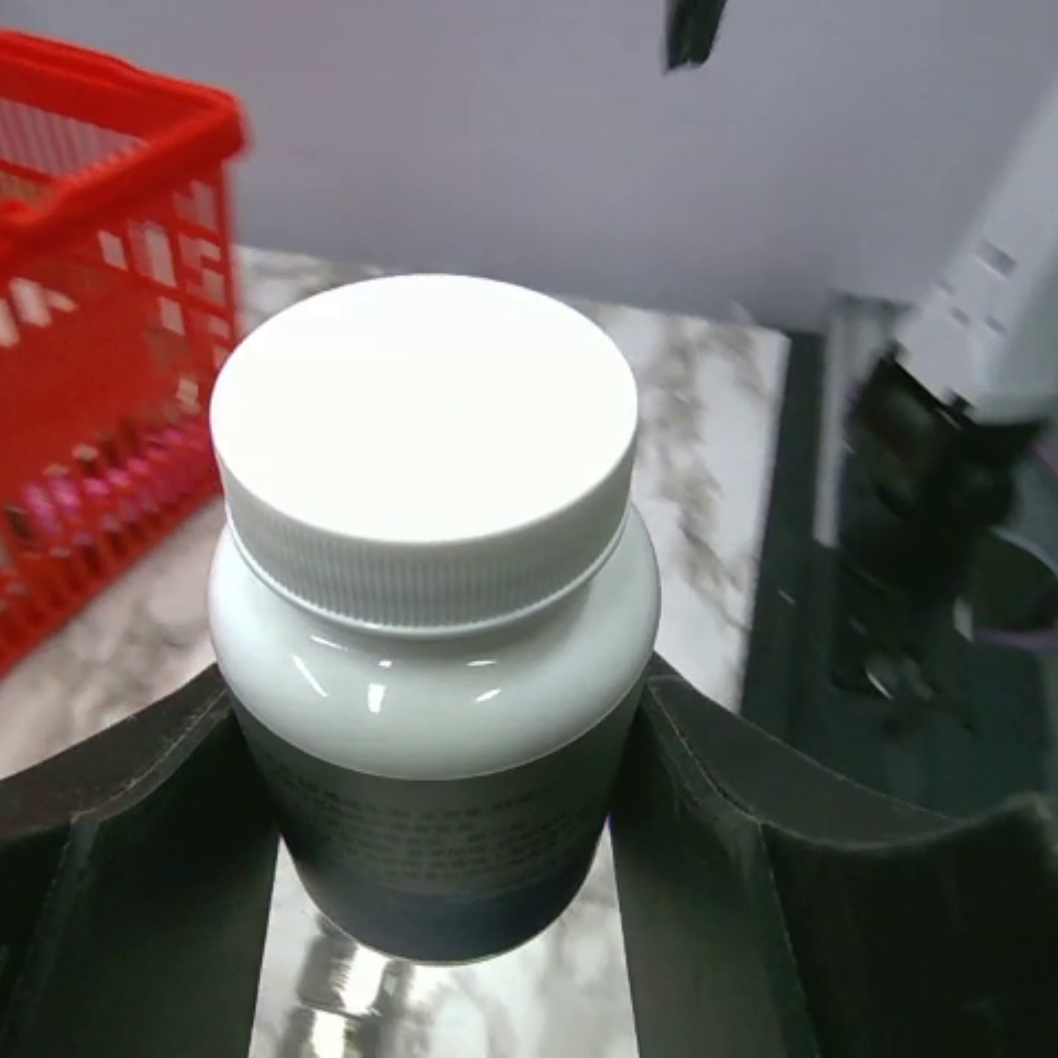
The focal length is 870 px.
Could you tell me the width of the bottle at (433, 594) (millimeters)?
47 mm
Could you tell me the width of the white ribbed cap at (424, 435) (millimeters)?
35 mm
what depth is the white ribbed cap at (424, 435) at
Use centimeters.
7.3 cm
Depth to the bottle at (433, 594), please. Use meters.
0.070 m
